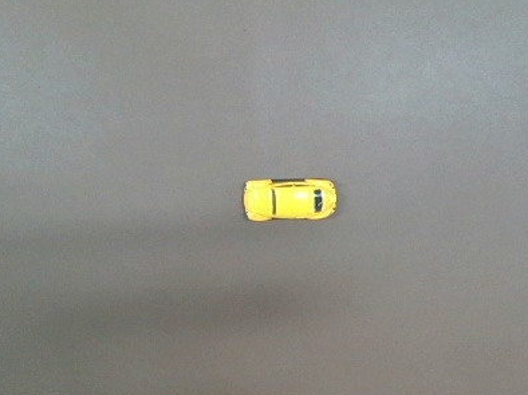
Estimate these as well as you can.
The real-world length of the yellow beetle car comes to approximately 0.103 m.
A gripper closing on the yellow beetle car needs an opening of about 0.044 m.
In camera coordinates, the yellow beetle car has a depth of 0.578 m.
